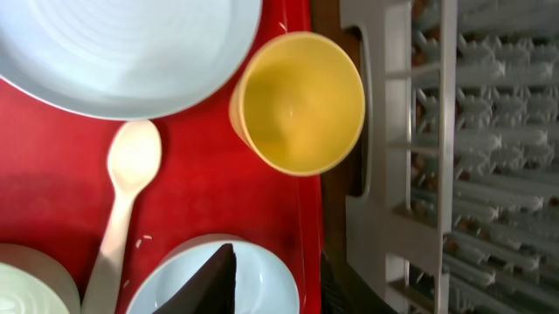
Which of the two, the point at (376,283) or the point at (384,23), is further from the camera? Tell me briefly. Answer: Looks like the point at (376,283).
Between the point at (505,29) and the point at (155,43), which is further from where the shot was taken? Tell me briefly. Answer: The point at (505,29).
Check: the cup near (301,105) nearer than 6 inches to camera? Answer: no
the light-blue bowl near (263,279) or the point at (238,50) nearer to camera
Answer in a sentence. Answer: The point at (238,50) is in front.
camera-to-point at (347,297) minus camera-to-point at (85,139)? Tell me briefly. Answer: Close to -5.2 inches.
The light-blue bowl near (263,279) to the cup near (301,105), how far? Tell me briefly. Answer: ~5.9 inches
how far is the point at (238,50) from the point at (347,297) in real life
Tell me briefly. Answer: About 7.3 inches apart.
